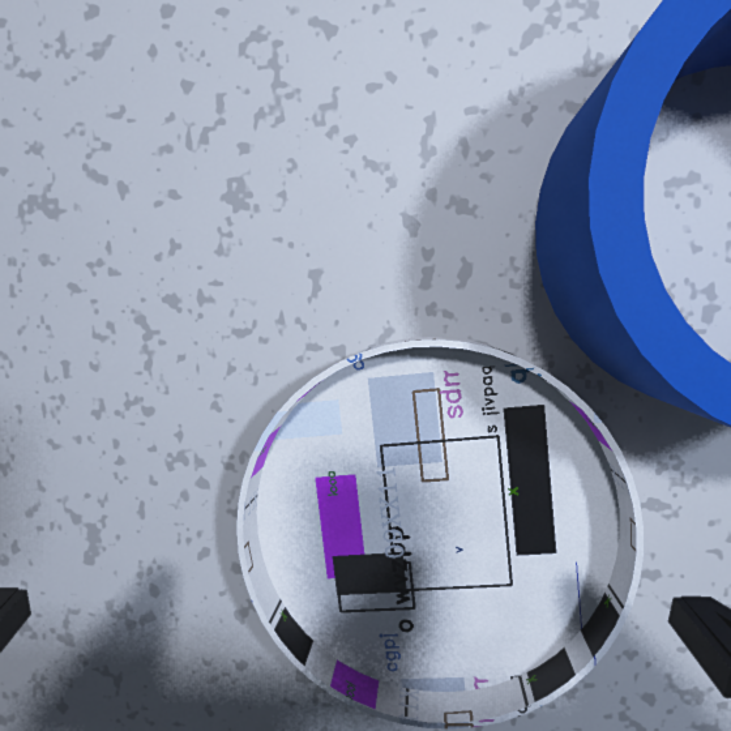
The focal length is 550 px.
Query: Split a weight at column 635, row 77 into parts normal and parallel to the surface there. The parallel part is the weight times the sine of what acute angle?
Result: Approximately 0 degrees
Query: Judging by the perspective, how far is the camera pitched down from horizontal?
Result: Approximately 81 degrees
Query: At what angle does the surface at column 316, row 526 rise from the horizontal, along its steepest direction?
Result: Approximately 0 degrees
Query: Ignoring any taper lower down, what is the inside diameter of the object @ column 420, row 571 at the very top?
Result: Approximately 9.9 centimetres
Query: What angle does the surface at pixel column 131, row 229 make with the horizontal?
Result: Approximately 0 degrees
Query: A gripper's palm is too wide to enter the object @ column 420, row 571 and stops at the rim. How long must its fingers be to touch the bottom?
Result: Approximately 1.2 centimetres
